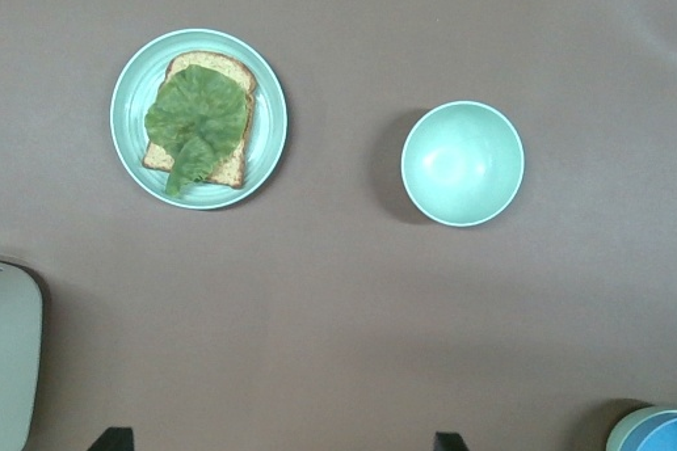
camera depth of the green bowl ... 59.6 cm
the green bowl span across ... 13.4 cm
